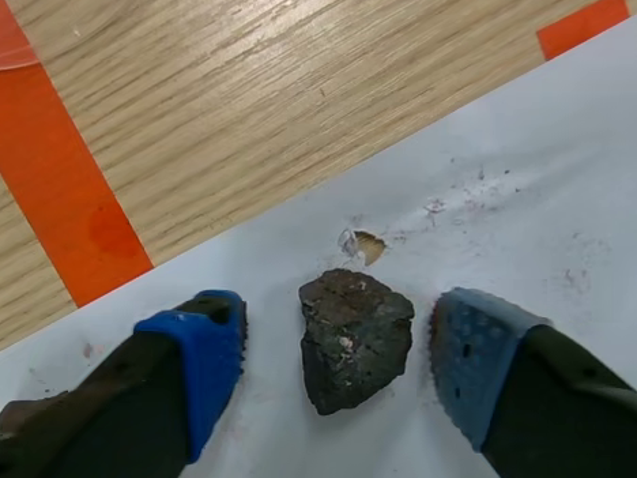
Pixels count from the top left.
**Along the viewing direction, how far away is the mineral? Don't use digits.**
one hundred six millimetres

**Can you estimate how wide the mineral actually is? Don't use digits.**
twenty-two millimetres

